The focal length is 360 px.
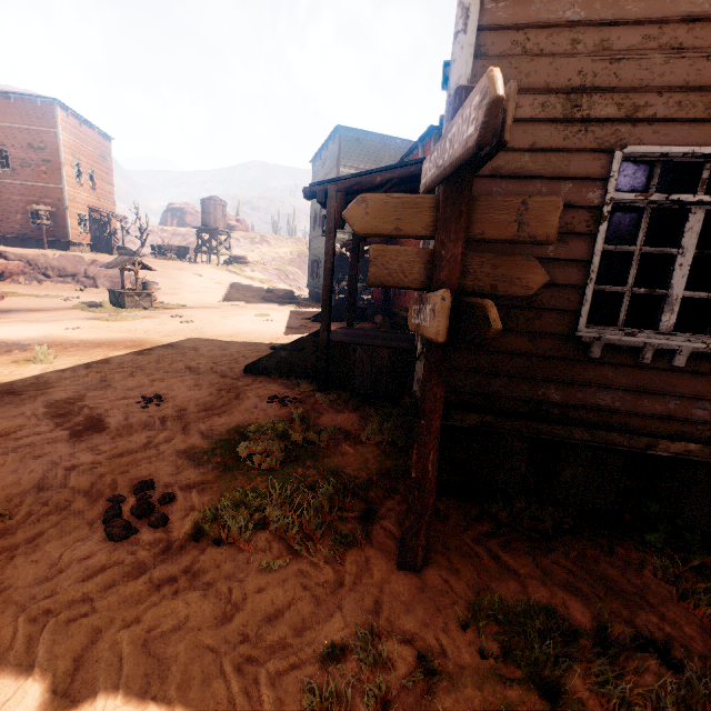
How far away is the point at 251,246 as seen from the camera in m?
50.4

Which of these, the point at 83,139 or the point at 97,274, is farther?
the point at 83,139

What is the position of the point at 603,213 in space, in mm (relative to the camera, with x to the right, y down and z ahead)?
(2016, -1150, 2887)

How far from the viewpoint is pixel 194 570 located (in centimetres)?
260

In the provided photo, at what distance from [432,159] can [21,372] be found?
8205 millimetres

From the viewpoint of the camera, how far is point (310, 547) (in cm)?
283

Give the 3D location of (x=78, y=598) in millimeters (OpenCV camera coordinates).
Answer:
(-1847, 1618, 2369)

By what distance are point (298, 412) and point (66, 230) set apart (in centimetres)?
3476

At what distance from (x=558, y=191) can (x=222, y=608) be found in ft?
13.1

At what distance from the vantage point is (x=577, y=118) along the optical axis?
2822 millimetres

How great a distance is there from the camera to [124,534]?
2887mm

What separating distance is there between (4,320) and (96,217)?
88.2ft

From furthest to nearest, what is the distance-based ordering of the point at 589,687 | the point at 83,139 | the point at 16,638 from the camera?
1. the point at 83,139
2. the point at 16,638
3. the point at 589,687

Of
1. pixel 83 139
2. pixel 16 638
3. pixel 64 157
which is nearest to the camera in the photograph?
pixel 16 638

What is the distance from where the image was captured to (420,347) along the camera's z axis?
3.43 m

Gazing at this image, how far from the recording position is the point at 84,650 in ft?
6.75

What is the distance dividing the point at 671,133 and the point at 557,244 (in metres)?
1.08

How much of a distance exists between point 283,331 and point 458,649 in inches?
465

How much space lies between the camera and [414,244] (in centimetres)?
1325

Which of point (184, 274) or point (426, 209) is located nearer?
point (426, 209)

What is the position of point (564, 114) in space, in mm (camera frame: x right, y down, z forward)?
(1669, -1917, 2834)

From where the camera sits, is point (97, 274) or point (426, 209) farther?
point (97, 274)

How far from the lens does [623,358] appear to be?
3.11 metres
